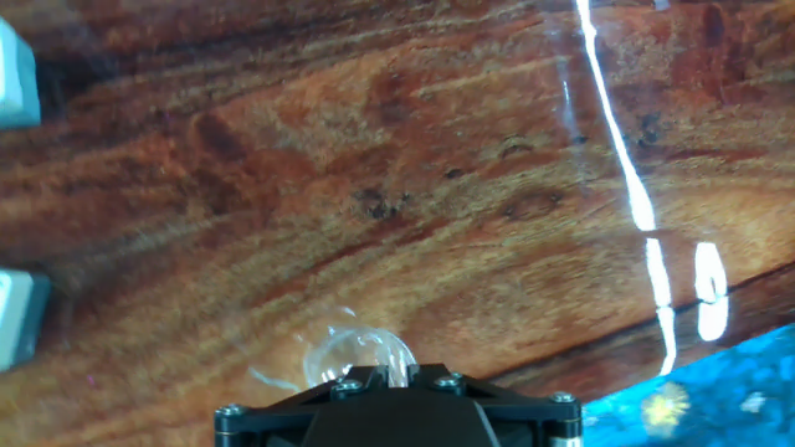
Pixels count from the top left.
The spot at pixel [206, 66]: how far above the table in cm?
It's 0.0 cm up.

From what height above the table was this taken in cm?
It's 54.6 cm up.

